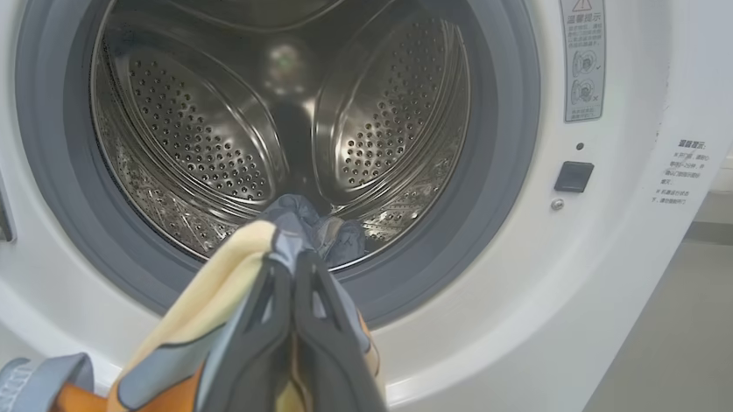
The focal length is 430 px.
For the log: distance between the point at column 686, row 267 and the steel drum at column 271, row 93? roughly 116 cm
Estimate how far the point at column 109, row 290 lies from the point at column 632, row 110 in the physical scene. roughly 38 cm
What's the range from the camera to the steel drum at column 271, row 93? roughly 57 cm
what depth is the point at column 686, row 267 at roughly 120 cm
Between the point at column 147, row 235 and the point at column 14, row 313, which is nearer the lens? the point at column 14, row 313
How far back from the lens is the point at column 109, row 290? roughly 30 cm
